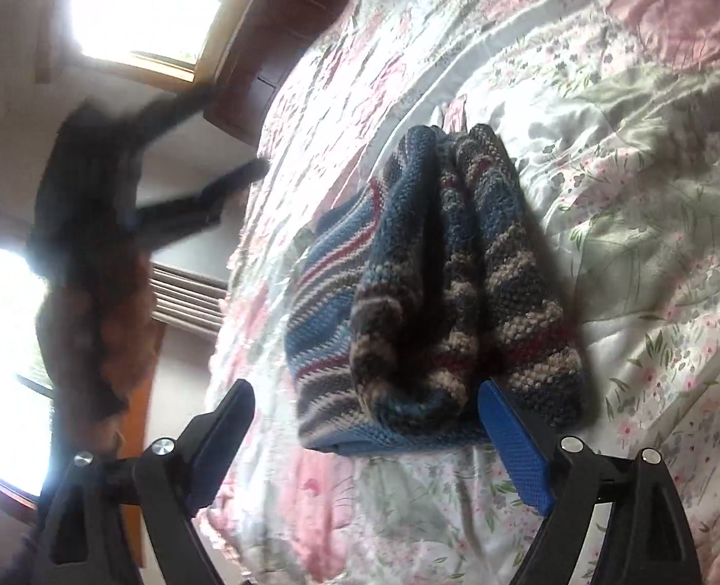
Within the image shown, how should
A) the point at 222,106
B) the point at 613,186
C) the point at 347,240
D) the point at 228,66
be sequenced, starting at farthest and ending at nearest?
the point at 222,106
the point at 228,66
the point at 347,240
the point at 613,186

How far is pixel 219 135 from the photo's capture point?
1.797m

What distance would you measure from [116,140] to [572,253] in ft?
0.747

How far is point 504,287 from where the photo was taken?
14.3cm

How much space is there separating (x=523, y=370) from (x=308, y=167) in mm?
825

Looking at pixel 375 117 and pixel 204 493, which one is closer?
pixel 204 493

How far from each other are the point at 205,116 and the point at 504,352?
7.077 feet

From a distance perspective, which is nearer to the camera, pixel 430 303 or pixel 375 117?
pixel 430 303

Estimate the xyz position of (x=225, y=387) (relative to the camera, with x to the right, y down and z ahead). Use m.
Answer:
(-0.427, 0.300, 0.908)

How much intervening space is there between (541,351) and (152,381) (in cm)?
183.7

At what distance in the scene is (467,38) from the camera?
268 mm

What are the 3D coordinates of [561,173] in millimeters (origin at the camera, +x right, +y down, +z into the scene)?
(116, -69, 146)

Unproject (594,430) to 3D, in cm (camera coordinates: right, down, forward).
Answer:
(9.7, 5.7, 9.5)

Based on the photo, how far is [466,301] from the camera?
0.149m

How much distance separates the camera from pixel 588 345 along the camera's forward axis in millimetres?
112

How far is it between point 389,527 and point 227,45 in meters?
2.048

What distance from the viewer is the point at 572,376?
107 mm

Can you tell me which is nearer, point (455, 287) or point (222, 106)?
point (455, 287)

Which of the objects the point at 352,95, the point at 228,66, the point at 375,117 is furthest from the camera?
the point at 228,66

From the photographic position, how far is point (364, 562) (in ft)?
0.607

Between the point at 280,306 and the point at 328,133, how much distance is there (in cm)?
46.6

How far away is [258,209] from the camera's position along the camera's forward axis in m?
1.190

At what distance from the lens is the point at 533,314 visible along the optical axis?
0.126 meters
